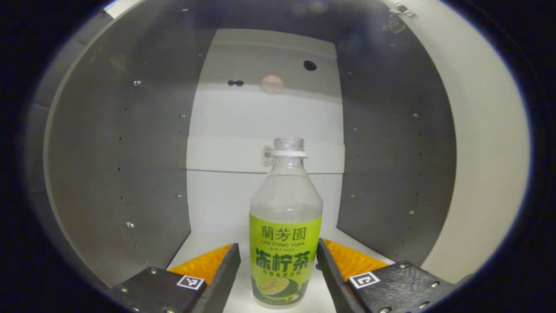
* **distance between the spot at x=417, y=152 and the spot at x=167, y=85 (centimetres):** 38.3
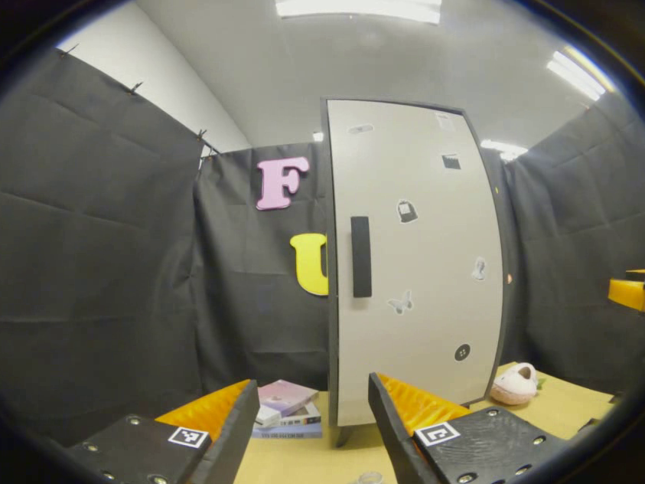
* **distance between the closed cabinet door near x=419, y=263 and the spot at x=251, y=174 (centimetres):** 116.1
